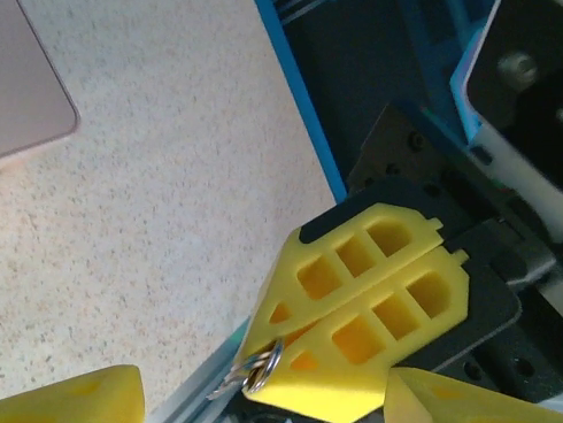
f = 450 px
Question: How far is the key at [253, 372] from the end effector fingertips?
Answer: Around 2.0 cm

